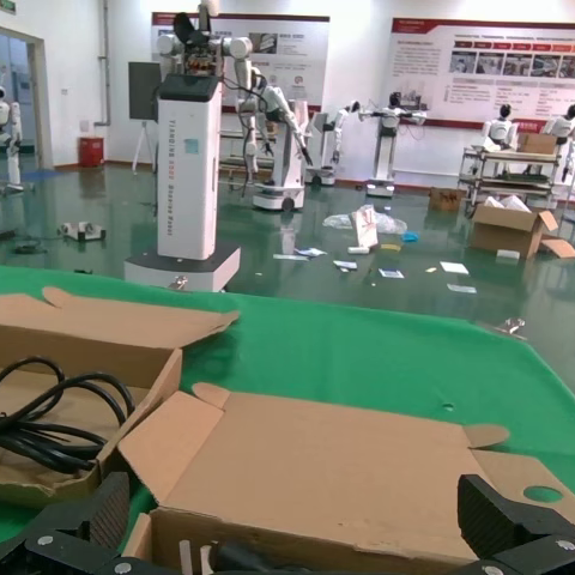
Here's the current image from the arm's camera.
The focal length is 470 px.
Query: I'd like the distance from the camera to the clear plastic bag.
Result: 197.7 in
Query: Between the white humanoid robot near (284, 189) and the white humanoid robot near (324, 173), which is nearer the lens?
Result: The white humanoid robot near (284, 189)
